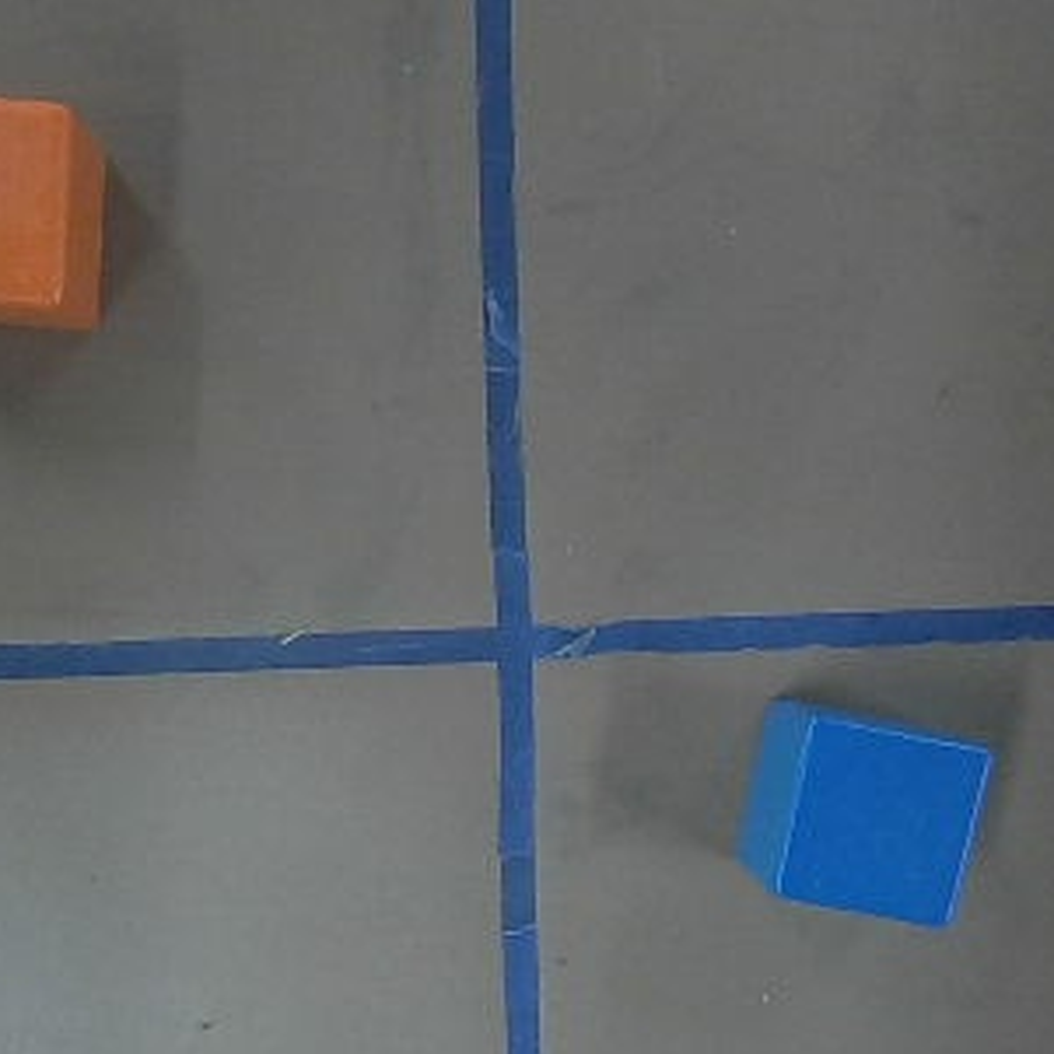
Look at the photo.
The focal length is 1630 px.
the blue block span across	60 mm
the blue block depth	423 mm
